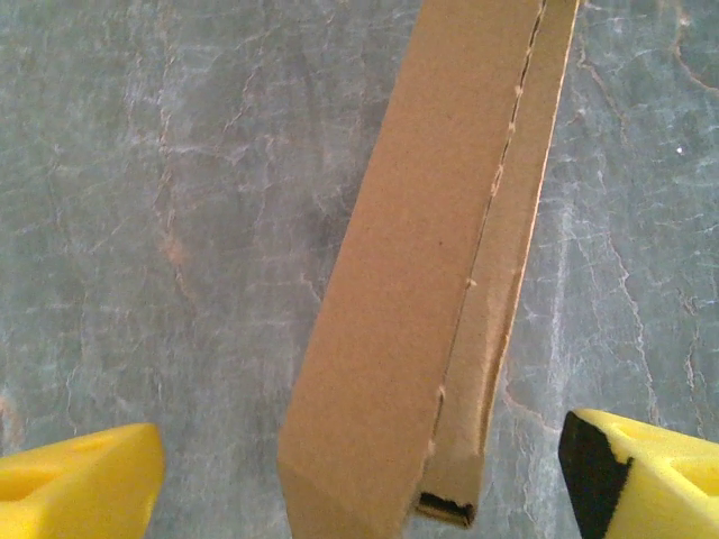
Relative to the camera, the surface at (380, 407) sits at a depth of 3.3 inches.
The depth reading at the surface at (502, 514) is 8.6 inches.
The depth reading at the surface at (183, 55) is 10.6 inches.
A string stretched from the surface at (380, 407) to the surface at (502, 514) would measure 7.1 inches.
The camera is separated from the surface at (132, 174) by 9.9 inches.
